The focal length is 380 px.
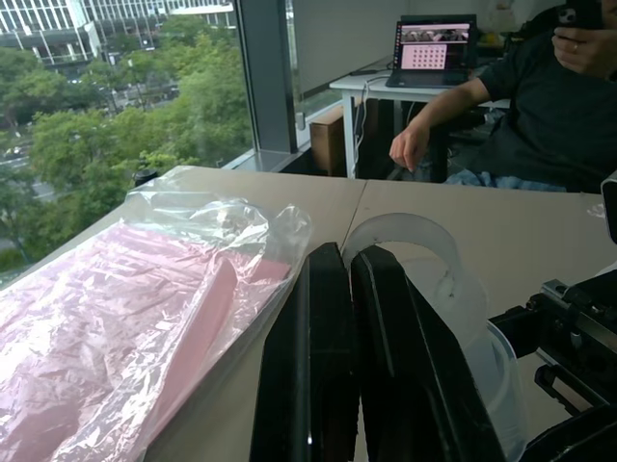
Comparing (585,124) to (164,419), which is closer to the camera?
(164,419)

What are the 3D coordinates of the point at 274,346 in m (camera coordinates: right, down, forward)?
(-0.007, 0.020, 0.067)

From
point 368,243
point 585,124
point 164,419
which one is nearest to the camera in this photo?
point 368,243

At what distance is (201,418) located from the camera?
30.5 centimetres

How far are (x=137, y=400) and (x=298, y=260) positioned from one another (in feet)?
0.71

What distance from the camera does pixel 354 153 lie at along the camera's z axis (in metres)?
1.40

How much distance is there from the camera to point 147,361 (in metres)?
0.33

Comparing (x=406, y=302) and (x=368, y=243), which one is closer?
(x=406, y=302)

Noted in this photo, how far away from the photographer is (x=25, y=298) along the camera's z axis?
413mm

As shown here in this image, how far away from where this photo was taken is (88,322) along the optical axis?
37.4 centimetres

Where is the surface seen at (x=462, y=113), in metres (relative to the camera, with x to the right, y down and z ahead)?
(0.405, -0.329, 1.033)

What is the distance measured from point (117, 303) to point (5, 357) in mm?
100

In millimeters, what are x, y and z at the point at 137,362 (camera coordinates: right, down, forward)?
(-150, 110, 327)

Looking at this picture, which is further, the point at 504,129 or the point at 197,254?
the point at 504,129

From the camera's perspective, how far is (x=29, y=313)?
1.286ft

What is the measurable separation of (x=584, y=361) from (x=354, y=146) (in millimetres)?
1300

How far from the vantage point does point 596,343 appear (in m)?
0.14

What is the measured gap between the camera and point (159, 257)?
18.04 inches

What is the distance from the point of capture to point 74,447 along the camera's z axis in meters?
0.27

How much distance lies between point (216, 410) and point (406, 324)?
29.2cm

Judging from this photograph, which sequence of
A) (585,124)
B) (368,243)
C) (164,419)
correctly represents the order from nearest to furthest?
1. (368,243)
2. (164,419)
3. (585,124)

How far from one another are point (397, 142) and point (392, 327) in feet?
3.04
